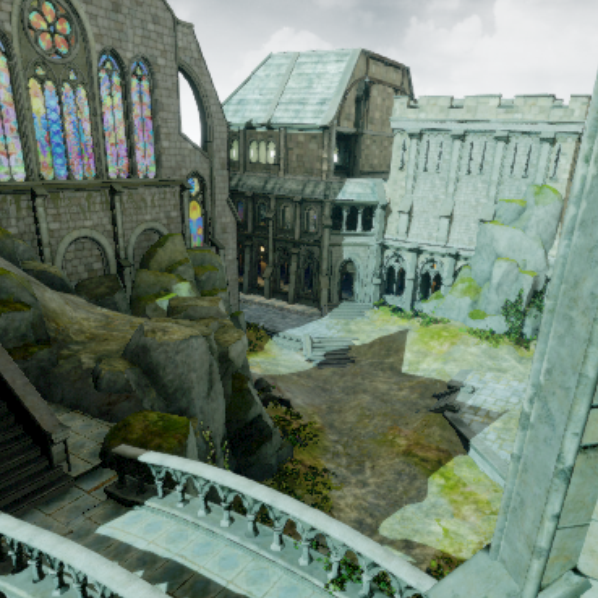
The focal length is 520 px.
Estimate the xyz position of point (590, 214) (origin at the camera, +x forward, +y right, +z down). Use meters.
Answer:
(2.94, 1.64, -0.46)

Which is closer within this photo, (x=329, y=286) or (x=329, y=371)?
(x=329, y=371)

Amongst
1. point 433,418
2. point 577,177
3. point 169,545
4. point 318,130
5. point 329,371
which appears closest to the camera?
point 577,177

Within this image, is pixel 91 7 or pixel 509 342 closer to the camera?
pixel 91 7

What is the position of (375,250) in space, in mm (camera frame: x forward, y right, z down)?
(45009, 6566, -3929)

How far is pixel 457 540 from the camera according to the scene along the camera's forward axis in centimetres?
1954

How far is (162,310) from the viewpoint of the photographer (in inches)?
1215

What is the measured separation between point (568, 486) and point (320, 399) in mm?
29283

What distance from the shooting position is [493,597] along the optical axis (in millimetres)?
3491

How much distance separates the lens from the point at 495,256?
38.4 metres

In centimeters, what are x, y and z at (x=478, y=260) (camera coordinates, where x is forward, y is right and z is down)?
(3999, 1381, -280)

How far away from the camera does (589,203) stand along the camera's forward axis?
2961 mm

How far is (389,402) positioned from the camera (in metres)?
30.8

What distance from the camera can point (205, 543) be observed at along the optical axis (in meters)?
10.6

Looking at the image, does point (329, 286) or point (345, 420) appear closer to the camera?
point (345, 420)

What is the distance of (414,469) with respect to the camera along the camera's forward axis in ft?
79.5

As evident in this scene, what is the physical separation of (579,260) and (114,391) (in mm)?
16132

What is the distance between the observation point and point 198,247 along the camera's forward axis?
39751mm

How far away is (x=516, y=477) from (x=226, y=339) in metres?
18.7

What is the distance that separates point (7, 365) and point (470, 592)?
13304 mm

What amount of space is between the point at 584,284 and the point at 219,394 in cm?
1789

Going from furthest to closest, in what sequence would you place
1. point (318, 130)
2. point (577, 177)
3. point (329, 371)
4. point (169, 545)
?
1. point (318, 130)
2. point (329, 371)
3. point (169, 545)
4. point (577, 177)

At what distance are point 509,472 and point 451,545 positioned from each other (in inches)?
726
